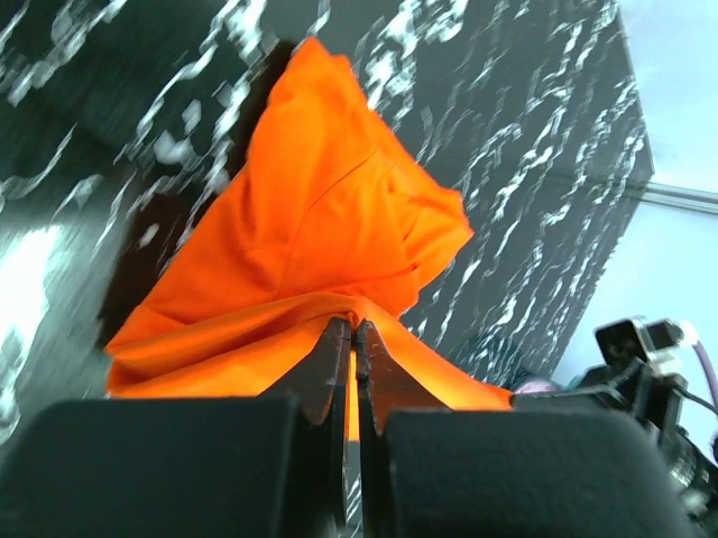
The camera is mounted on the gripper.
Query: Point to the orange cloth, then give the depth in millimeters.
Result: (303, 224), 280 mm
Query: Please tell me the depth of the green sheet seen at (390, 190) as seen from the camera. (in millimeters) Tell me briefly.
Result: I can't see the green sheet here.
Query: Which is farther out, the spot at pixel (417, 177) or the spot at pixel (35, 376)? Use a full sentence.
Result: From the camera's viewpoint, the farther of the spot at pixel (417, 177) and the spot at pixel (35, 376) is the spot at pixel (417, 177).
